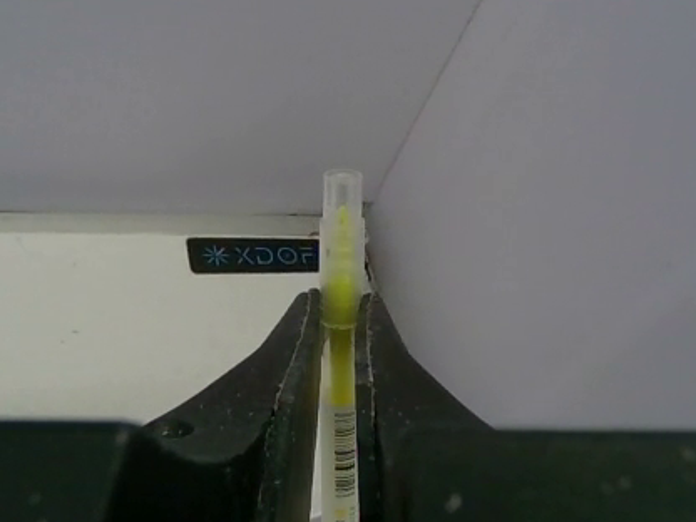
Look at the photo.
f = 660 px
**Question:** How far is pixel <191, 427> from where the picture was taken? (in m)
**Answer:** 0.077

**Question:** Which is nearer to us in this shot, pixel <208, 410> or pixel <225, 17>?
**Answer:** pixel <208, 410>

**Question:** Please compute the straight-line distance between pixel <25, 402> and pixel <601, 5>. (in m)
**Answer:** 0.396

**Question:** Roughly how far is pixel <225, 17> from pixel <191, 427> in the actual scene? (in m)
**Answer:** 0.378

**Question:** depth from camera for pixel <624, 178>
(in m)
**Answer:** 0.342

**Question:** whats closer to the camera pixel <25, 402> or pixel <472, 228>
**Answer:** pixel <25, 402>

**Question:** the depth at pixel <601, 5>? (in m)
**Answer:** 0.353

